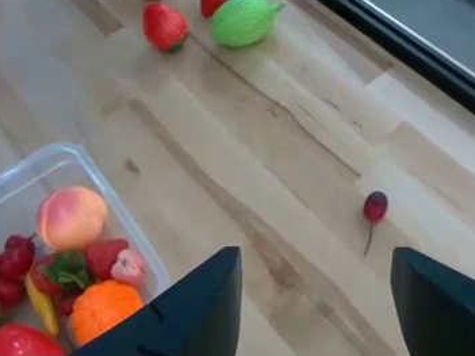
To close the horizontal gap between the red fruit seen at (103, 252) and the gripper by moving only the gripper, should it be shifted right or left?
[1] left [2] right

[1]

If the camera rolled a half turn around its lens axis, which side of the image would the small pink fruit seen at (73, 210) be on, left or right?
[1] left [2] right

[2]

